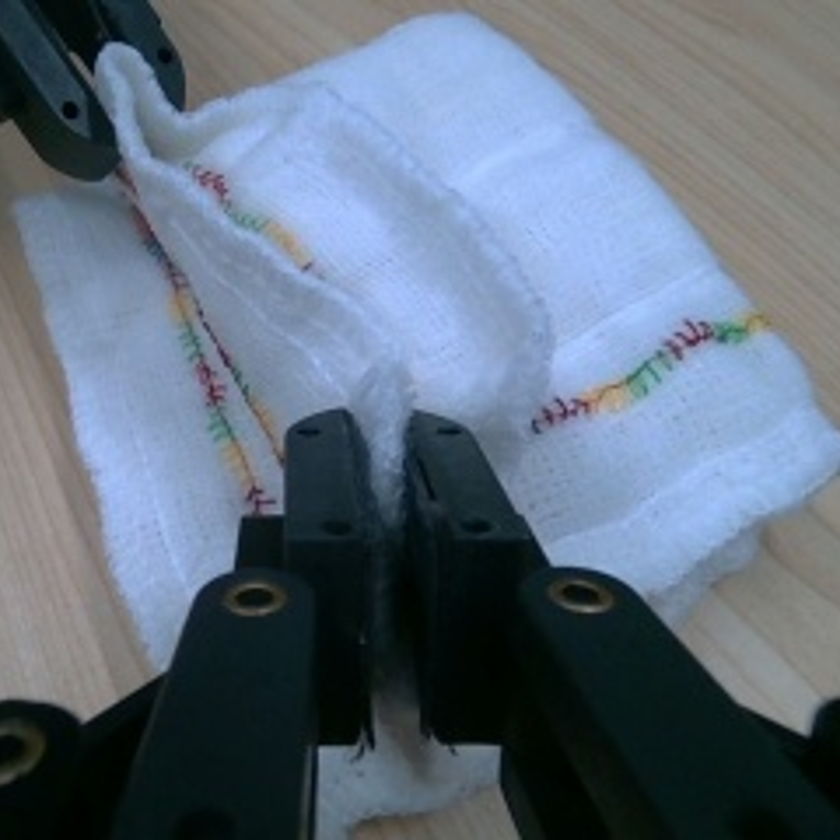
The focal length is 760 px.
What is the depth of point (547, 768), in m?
0.068
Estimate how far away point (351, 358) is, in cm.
10.5
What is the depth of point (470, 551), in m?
0.073
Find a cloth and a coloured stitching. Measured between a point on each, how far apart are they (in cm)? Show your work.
Cloth: pixel (379, 243), depth ≈ 11.9 cm
Coloured stitching: pixel (607, 397), depth ≈ 13.3 cm
Gap in the image plane ≈ 4.7 cm
Depth gap = 13.3 − 11.9 = 1.4 cm
Total distance = √(gap in the image plane² + depth gap²) = √(4.7² + 1.4²) = 4.9 cm
